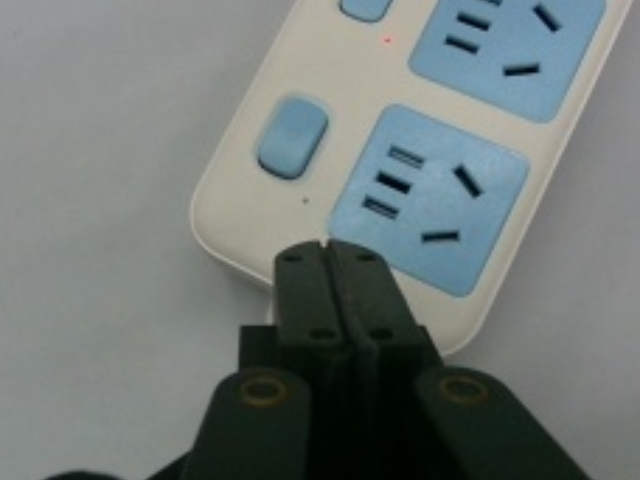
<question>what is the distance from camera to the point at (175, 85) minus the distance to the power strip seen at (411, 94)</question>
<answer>The gap is 1.5in.</answer>
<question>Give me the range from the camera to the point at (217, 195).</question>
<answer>The camera is 5.5in from the point at (217, 195).</answer>
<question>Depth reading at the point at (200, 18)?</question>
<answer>I'd say 7.2in.</answer>
